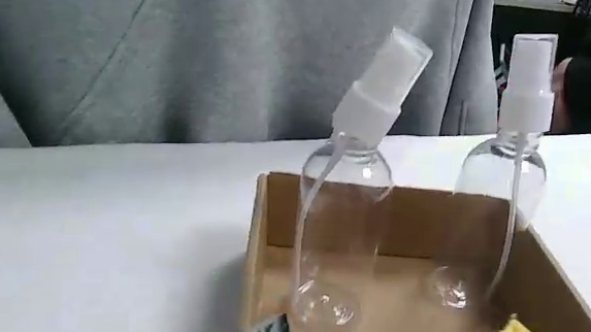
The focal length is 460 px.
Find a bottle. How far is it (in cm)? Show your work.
Location: (503, 168)
Endpoints: (466, 159), (545, 185)
Apparent span = √((545 - 466)² + (185 - 159)²) = 83 px
Real span ≈ 3.5 cm
Depth = focal length · real span / apparent span = 460 · 3.5 / 83 = 19.4 cm
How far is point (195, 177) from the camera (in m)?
0.334
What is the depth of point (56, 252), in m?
0.261
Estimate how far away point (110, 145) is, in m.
0.351
